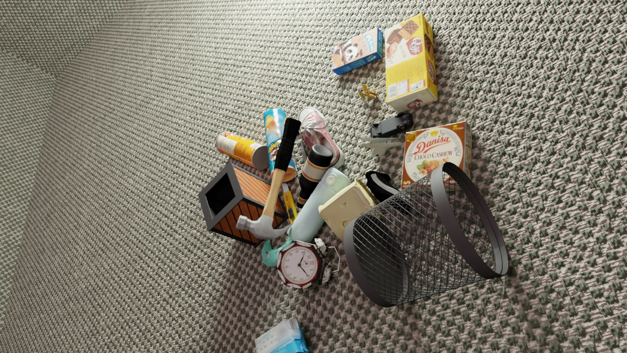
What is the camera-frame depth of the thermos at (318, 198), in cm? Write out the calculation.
Edges: (341, 171), (296, 240)
Physical span parallel to the image plane ≈ 20.7 cm
Span in the image = √((341 − 296)² + (240 − 171)²) = 82 px
Focal length ≈ 450 px
Depth = focal length × physical span / span in the image = 450 × 20.7 / 82 = 113.6 cm
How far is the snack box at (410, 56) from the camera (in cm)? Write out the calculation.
Edges: (407, 19), (412, 108)
Physical span parallel to the image plane ≈ 22.2 cm
Span in the image = √((412 − 407)² + (108 − 19)²) = 89 px
Depth = focal length × physical span / span in the image = 450 × 22.2 / 89 = 112.2 cm
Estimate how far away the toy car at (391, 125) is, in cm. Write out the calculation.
Edges: (370, 133), (412, 118)
Physical span parallel to the image plane ≈ 11.0 cm
Span in the image = √((412 − 370)² + (133 − 118)²) = 45 px
Depth = focal length × physical span / span in the image = 450 × 11.0 / 45 = 110.0 cm
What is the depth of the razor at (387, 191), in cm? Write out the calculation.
Edges: (371, 170), (404, 214)
Physical span parallel to the image plane ≈ 12.4 cm
Span in the image = √((404 − 371)² + (214 − 170)²) = 55 px
Depth = focal length × physical span / span in the image = 450 × 12.4 / 55 = 101.5 cm
